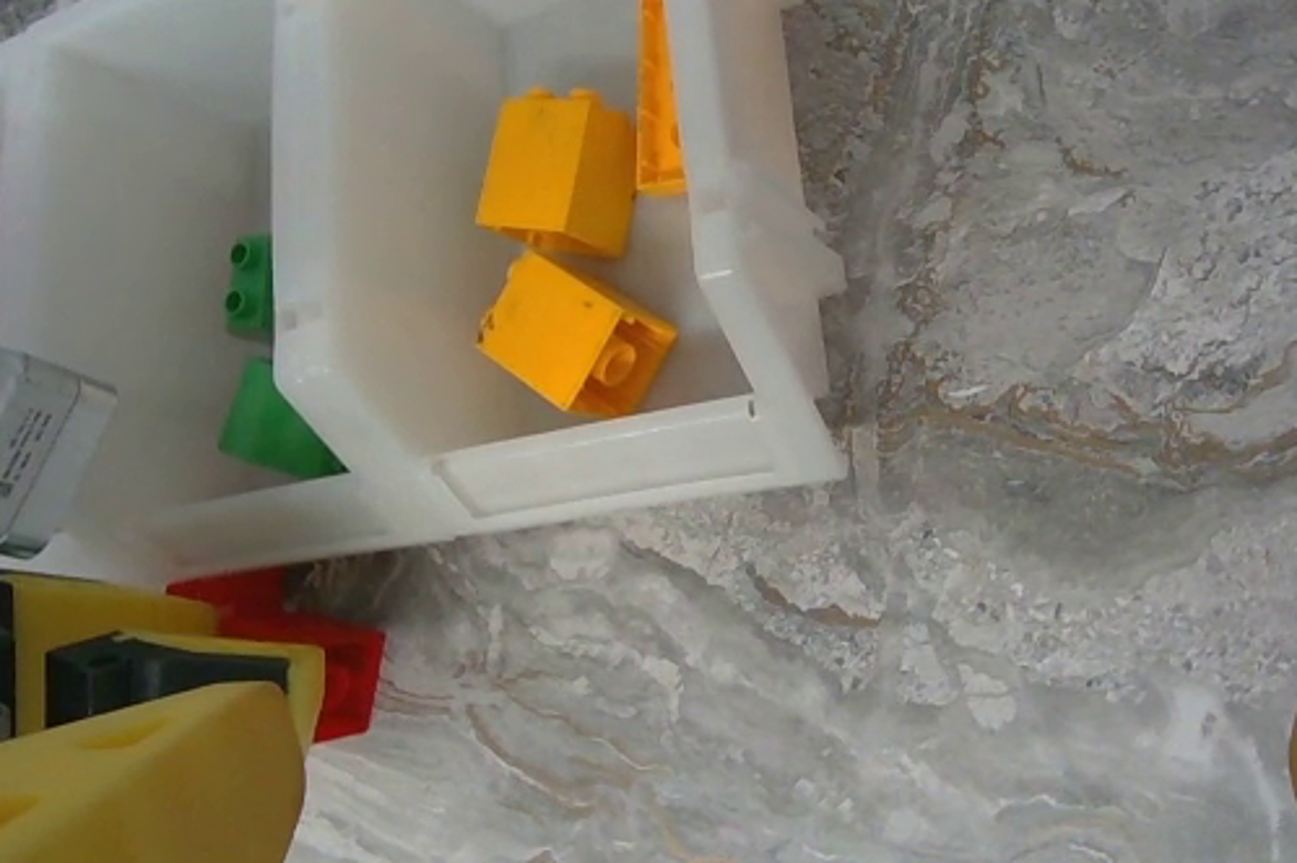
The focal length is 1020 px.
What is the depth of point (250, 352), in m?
0.369
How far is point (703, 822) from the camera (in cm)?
27.3
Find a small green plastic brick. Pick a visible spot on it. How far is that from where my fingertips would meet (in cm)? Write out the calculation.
Where the fingertips would meet: pixel (797, 725), depth ≈ 9.3 cm
Small green plastic brick: pixel (248, 302), depth ≈ 33.5 cm
Forward = object depth − fingertip depth = 33.5 − 9.3 = 24.2 cm
Right of the fingertips ≈ -17.9 cm
Down from the fingertips ≈ -4.8 cm
Straight-line distance = √(forward² + right² + down²) = √(24.2² + (-17.9)² + (-4.8)²) = 30.5 cm
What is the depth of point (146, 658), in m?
0.227
